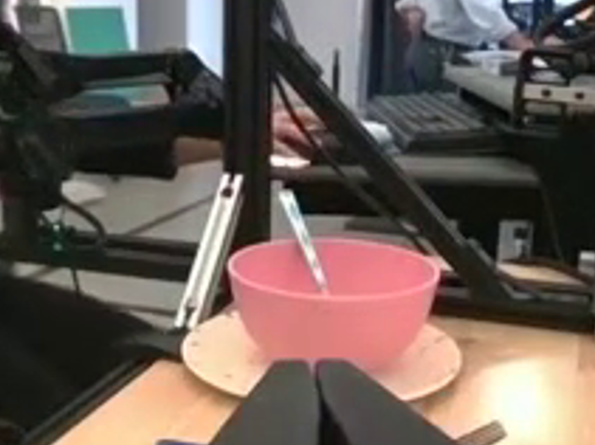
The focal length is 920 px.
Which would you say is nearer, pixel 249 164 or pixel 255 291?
pixel 255 291

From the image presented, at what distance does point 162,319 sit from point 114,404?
0.181 m

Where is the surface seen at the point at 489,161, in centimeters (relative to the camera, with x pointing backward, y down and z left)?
(-113.3, -7.3, -23.0)

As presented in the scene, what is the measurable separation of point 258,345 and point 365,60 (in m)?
5.469

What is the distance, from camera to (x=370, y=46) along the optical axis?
235.38 inches

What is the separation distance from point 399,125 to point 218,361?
0.720 meters

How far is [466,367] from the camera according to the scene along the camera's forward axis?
684mm

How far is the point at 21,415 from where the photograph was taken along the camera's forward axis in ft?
2.040

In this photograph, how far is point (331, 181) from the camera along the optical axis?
3.572 ft

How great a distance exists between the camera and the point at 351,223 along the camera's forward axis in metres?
1.091

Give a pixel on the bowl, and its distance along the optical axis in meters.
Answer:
(334,299), 0.600 meters

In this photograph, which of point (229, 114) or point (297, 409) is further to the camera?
point (229, 114)

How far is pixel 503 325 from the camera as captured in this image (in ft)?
2.548

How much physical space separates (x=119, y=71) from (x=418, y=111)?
595 millimetres

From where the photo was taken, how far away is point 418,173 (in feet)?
3.582

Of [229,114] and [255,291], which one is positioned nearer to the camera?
[255,291]

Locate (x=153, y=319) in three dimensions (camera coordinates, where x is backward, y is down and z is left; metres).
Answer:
(-0.771, 0.083, 0.123)

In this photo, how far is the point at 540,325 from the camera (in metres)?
0.780
